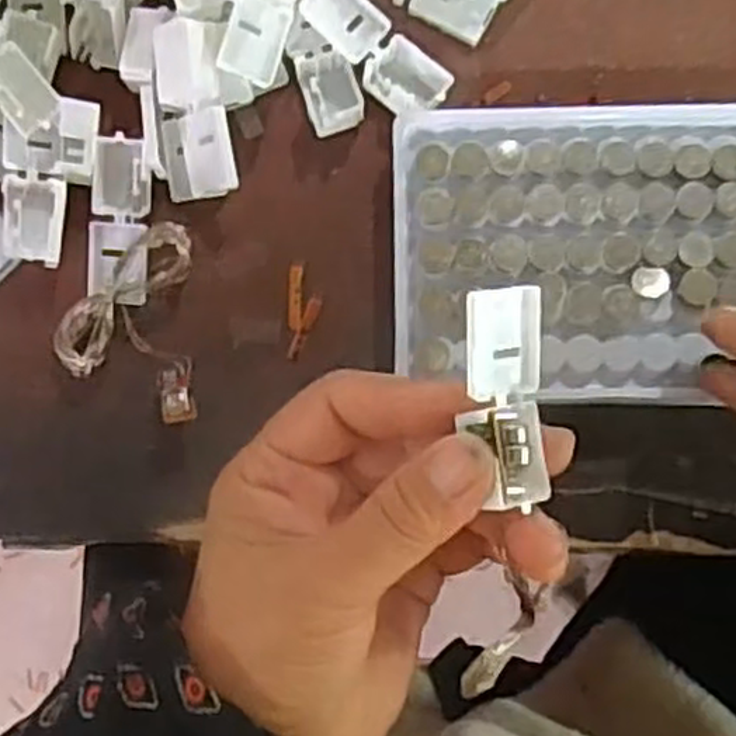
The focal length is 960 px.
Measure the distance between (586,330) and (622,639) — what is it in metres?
0.203

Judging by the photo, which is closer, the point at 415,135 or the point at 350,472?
the point at 350,472

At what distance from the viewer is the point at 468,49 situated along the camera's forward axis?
337mm

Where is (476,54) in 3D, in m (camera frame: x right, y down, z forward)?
(0.037, -0.108, 0.337)

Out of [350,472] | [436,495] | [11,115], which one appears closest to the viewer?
[436,495]

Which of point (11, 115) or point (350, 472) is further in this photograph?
point (11, 115)

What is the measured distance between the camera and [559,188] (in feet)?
1.036

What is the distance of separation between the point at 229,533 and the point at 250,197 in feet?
0.410

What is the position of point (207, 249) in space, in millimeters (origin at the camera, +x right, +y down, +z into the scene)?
(-56, -41, 329)

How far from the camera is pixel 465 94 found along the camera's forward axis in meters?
0.336

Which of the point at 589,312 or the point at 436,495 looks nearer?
the point at 436,495

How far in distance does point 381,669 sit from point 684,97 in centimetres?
21.5

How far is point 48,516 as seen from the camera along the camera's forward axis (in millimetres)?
321

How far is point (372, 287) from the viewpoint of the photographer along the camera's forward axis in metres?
0.329

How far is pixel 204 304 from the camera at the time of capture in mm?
327

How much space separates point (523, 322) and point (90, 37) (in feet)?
0.625

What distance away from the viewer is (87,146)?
31.6 cm

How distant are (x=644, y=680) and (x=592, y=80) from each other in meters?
0.265

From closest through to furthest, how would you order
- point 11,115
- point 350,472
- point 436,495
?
1. point 436,495
2. point 350,472
3. point 11,115

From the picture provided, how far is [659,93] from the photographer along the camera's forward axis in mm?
336

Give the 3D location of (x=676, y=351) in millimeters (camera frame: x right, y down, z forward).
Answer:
(97, -5, 311)

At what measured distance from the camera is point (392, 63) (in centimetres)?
33.0

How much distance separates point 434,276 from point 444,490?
0.318 ft
